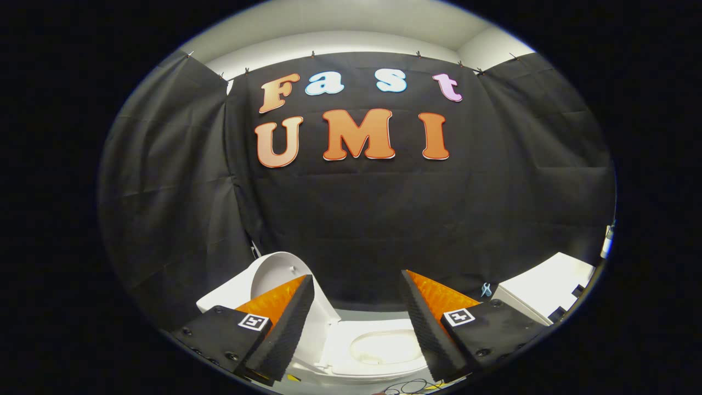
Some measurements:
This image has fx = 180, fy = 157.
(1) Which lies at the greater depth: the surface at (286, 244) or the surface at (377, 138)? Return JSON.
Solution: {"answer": "surface at (286, 244)"}
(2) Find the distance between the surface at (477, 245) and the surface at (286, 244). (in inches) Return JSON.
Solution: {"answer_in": 50.0}
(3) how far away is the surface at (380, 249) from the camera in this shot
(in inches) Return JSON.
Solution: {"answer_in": 40.0}
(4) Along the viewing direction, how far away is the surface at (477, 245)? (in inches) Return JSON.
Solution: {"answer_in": 37.3}
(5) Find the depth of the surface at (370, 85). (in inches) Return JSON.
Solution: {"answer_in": 36.3}
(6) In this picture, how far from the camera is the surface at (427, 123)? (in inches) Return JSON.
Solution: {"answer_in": 36.5}
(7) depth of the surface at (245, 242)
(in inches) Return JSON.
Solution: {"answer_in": 39.1}
